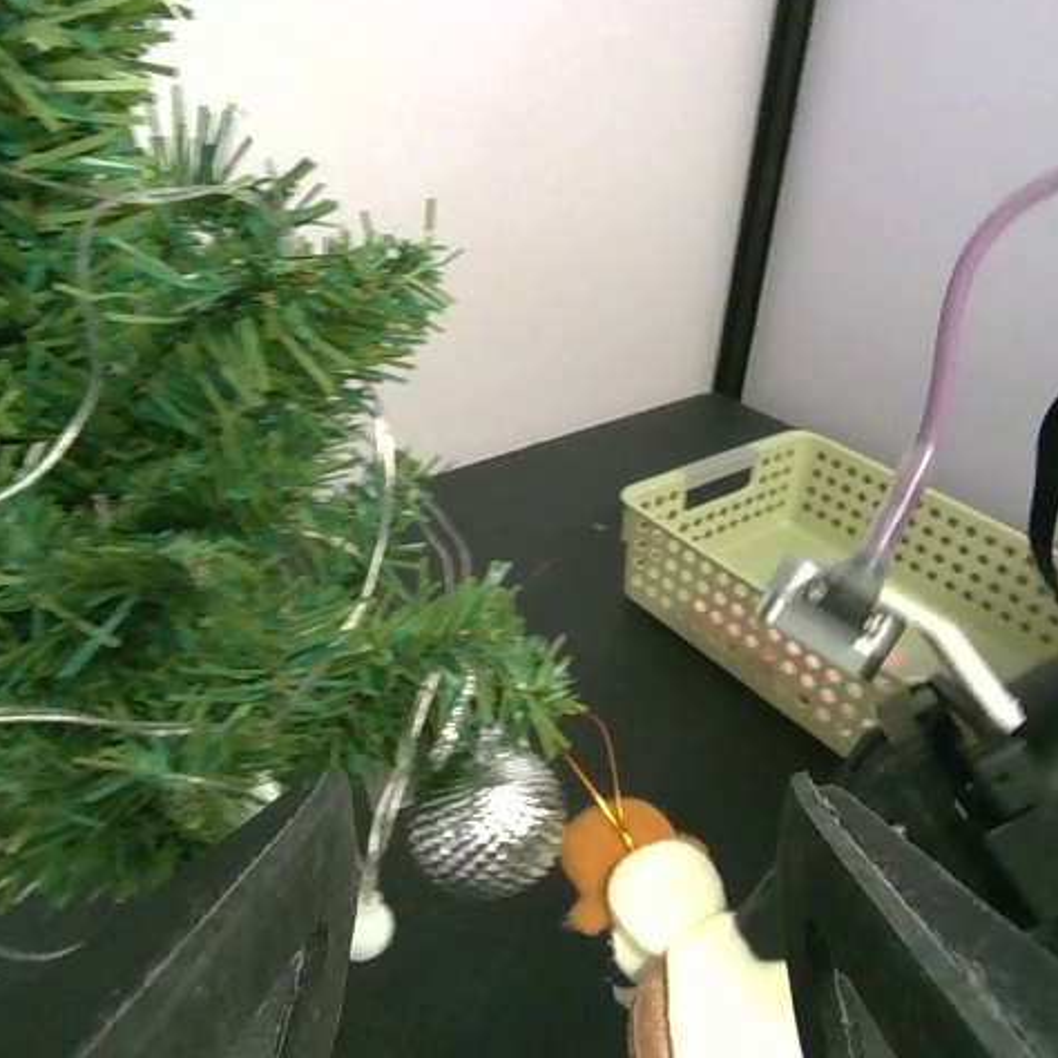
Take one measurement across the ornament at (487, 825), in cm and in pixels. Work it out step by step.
Actual size ≈ 4.7 cm
Edges: (429, 878), (550, 770)
Apparent size = √((550 − 429)² + (878 − 770)²) = 162 px
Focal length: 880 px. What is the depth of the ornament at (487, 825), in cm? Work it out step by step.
Distance = focal length × actual size / apparent size = 880 × 4.7 / 162 = 25.5 cm
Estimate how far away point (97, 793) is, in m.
0.22
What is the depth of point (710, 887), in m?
0.29
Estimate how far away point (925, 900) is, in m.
0.07
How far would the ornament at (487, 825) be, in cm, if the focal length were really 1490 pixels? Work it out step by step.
Distance = focal length × actual size / apparent size = 1490 × 4.7 / 162 = 43.2 cm
